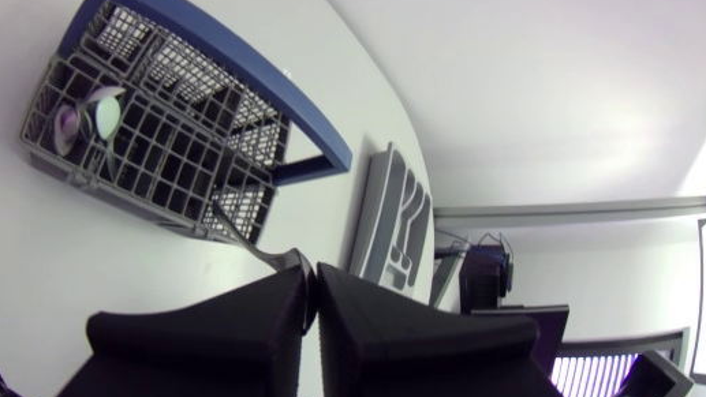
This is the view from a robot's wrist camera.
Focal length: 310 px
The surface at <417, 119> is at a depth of 97.1 cm.
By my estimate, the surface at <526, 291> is 193.6 cm from the camera.
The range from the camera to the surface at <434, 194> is 141.9 cm.
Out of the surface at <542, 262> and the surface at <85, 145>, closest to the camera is the surface at <85, 145>.
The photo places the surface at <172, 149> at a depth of 20.4 cm.
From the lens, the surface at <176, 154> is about 19.8 cm away.
